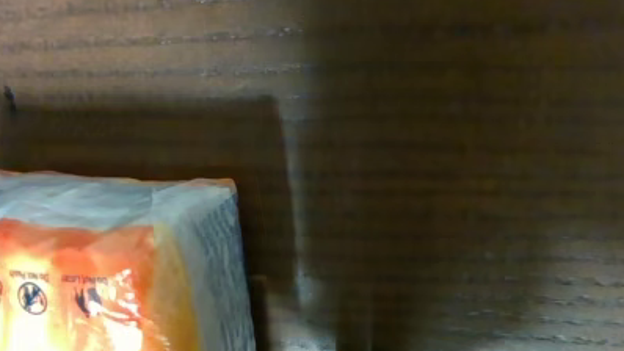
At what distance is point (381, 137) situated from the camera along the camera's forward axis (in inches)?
3.15

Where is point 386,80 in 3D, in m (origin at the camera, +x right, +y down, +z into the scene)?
(0.011, -0.014, 0.078)

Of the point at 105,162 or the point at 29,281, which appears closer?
the point at 29,281

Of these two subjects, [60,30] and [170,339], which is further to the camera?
[60,30]

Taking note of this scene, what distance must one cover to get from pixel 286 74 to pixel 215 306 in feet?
0.12

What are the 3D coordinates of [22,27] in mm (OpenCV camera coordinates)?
(-48, -24, 90)

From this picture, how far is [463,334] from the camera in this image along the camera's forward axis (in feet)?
0.28

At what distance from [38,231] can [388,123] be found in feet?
0.17

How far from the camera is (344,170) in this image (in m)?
0.08

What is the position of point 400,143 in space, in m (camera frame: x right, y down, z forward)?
(0.014, -0.005, 0.080)

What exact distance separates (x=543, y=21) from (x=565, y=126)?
15mm

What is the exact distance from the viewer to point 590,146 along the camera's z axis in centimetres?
7.3

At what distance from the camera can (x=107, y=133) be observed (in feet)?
0.30

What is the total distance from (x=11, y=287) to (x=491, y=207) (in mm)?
71

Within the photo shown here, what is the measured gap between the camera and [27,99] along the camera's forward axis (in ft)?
0.31

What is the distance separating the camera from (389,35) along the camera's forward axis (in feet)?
0.25

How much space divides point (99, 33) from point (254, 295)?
5.2 centimetres

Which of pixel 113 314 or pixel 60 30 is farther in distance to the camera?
pixel 60 30

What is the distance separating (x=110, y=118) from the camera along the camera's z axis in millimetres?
91

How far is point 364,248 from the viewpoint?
0.09m
